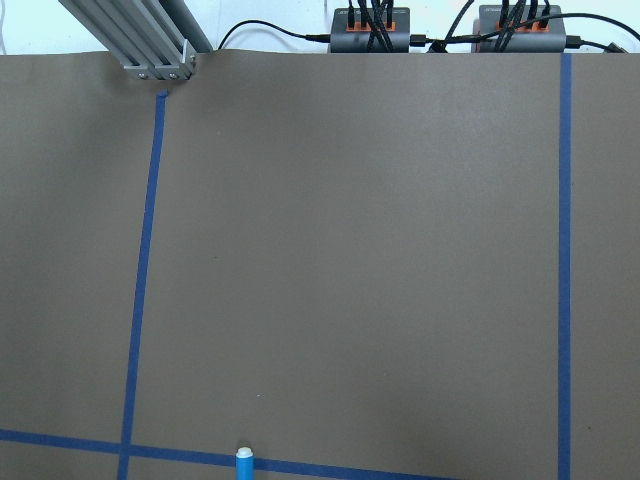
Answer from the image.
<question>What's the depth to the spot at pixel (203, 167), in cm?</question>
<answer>46.9 cm</answer>
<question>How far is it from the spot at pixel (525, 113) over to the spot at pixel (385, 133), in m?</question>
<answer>0.133 m</answer>
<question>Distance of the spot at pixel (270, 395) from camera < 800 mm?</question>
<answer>yes</answer>
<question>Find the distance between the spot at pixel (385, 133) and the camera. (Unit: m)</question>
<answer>0.452 m</answer>
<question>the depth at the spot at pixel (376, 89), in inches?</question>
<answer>18.1 in</answer>
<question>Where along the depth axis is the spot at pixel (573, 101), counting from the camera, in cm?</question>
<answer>43.5 cm</answer>
